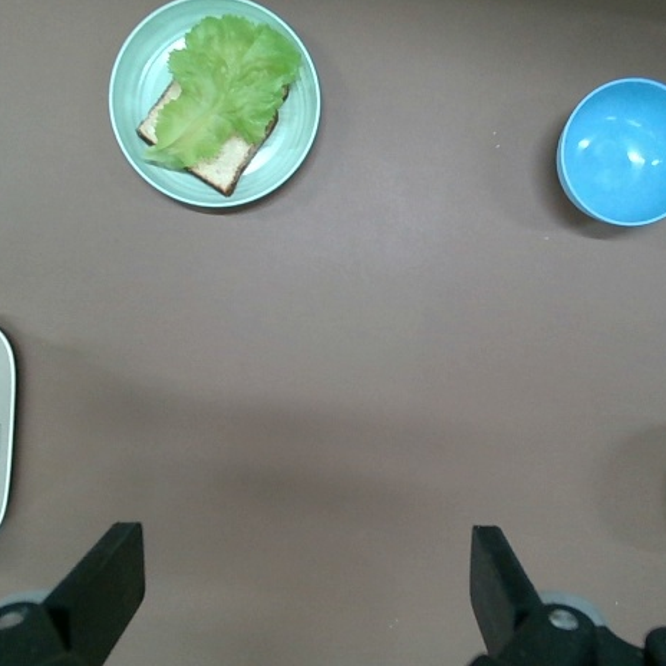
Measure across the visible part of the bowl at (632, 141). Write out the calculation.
Actual span ~ 14.0 cm
Edges: (630, 78), (630, 226)
Span in pixels = 226 - 78 = 148 px
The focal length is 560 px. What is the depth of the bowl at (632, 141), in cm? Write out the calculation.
Distance from the camera = focal length * actual span / span in pixels = 560 * 14.0 / 148 = 53.0 cm
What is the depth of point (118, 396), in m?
0.56
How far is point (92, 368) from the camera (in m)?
0.56
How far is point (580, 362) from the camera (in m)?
0.57
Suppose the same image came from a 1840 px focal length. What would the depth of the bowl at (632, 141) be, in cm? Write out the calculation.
Distance from the camera = focal length * actual span / span in pixels = 1840 * 14.0 / 148 = 174.1 cm
